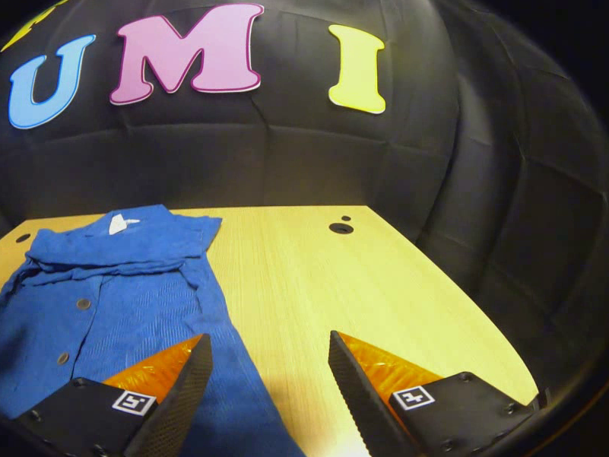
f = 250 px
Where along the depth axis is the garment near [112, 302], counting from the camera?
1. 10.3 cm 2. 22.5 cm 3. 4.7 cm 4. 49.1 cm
2.
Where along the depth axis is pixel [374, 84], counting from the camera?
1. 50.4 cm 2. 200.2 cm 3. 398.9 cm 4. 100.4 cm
1.
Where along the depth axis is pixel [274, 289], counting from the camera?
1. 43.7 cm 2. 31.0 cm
2.
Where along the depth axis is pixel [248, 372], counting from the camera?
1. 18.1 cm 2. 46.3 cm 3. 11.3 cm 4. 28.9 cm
1.
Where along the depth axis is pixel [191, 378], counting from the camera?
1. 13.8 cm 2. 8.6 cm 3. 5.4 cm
2.
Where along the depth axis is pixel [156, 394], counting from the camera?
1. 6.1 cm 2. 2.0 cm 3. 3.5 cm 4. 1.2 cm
1.
